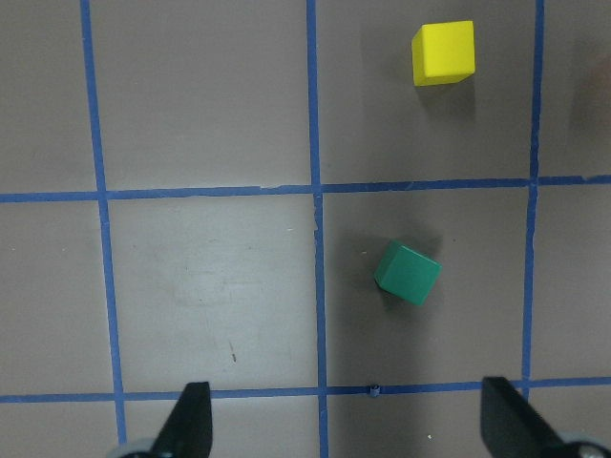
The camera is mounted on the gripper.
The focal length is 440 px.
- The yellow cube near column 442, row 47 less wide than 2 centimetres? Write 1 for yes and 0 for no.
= 0
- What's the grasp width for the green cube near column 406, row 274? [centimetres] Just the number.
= 5.9
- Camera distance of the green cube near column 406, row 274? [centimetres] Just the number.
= 45.2
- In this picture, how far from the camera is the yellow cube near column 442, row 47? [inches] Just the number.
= 16.8
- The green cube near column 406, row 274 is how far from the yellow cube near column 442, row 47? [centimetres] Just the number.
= 22.5
